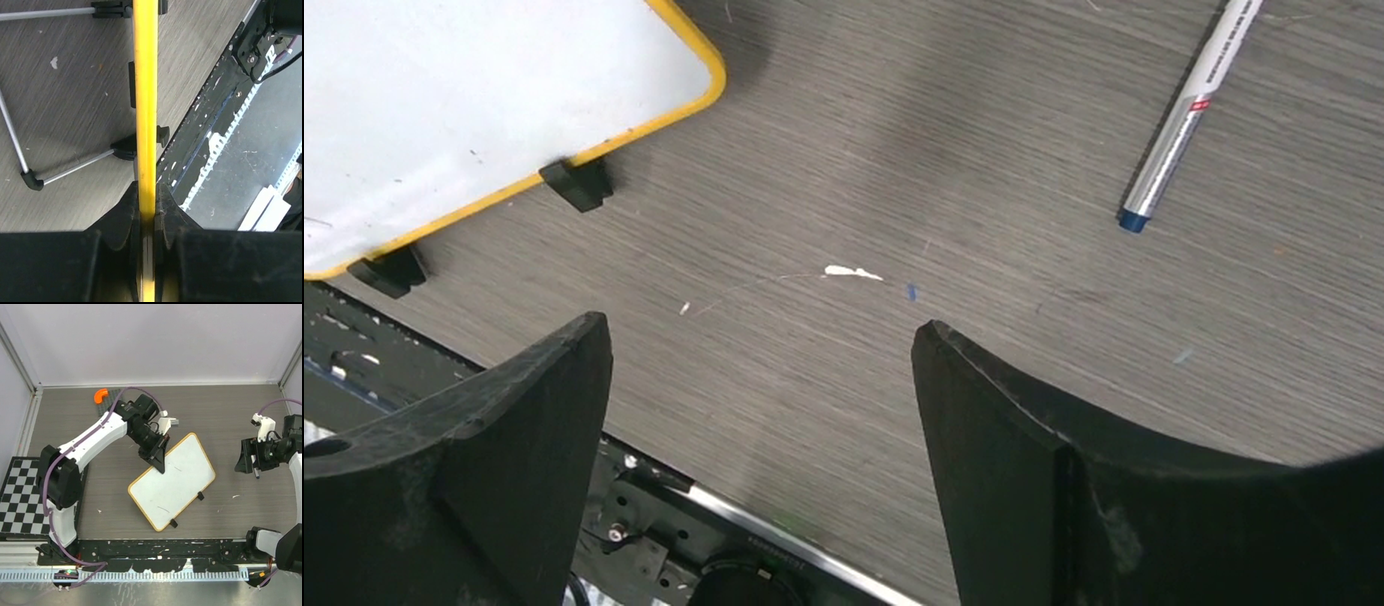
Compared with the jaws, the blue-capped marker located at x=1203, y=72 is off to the right.
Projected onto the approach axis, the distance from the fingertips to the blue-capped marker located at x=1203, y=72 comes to 12 centimeters.
